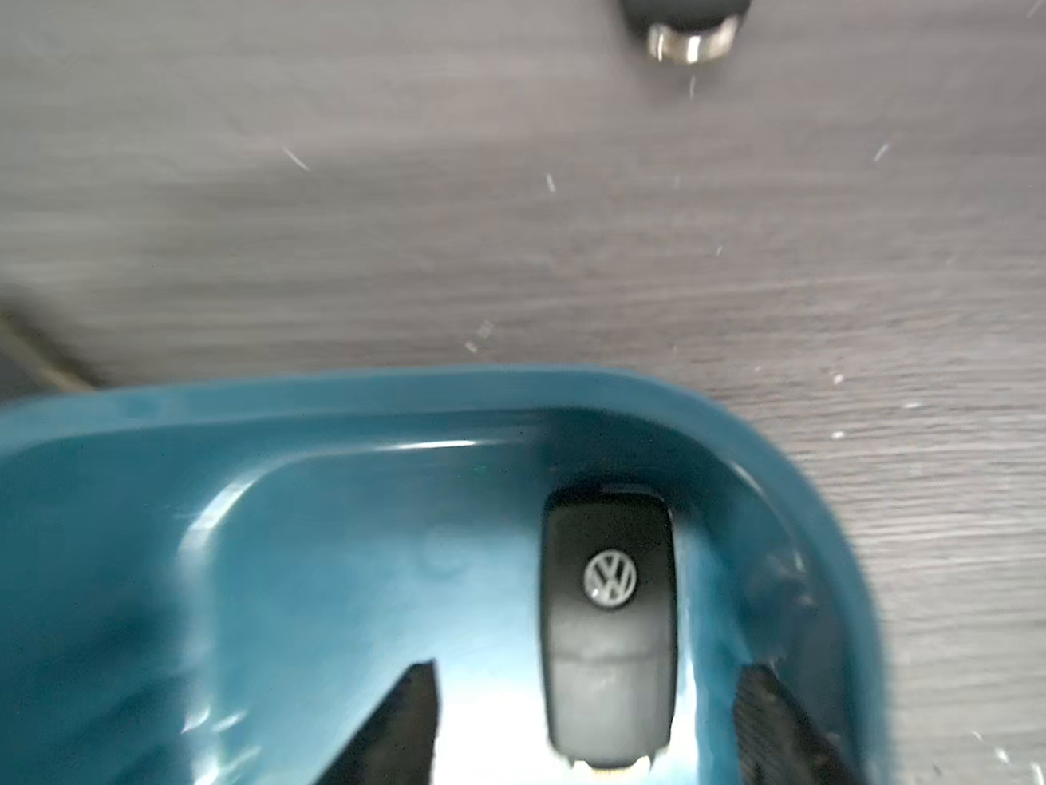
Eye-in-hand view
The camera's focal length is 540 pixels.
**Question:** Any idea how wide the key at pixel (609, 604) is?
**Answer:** 0.031 meters.

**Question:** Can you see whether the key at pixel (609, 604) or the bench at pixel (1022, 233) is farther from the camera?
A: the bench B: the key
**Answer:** A

